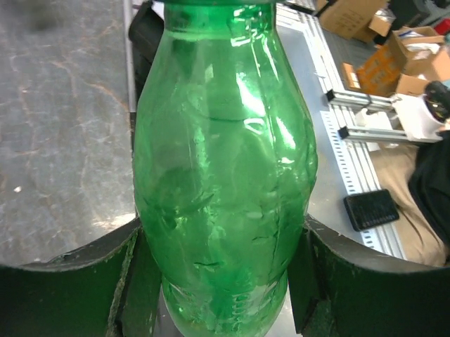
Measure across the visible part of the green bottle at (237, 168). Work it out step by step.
Real span ≈ 5.3 cm
Opposite edges: (134, 168), (316, 168)
Span in pixels = 316 − 134 = 182 px
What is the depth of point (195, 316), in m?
0.095
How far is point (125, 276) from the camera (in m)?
0.082
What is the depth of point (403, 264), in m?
0.067
